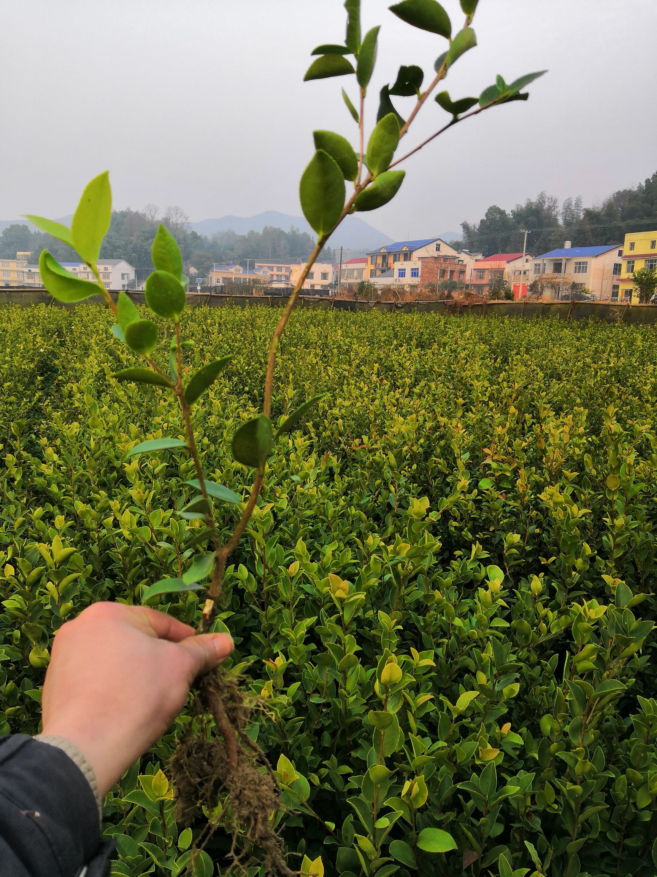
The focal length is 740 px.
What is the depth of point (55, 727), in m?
0.53
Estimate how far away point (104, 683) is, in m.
0.54
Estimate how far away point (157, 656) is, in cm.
56.1
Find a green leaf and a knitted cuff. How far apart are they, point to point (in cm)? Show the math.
Green leaf: at (92, 218), depth: about 52.0 cm
Knitted cuff: at (76, 761), depth: about 51.5 cm
Offset across the image: about 37.8 cm
Depth offset = 52.0 - 51.5 = 0.5 cm
Total distance = sqrt(offset across the image^2 + depth offset^2) = sqrt(37.8^2 + 0.5^2) = 37.8 cm
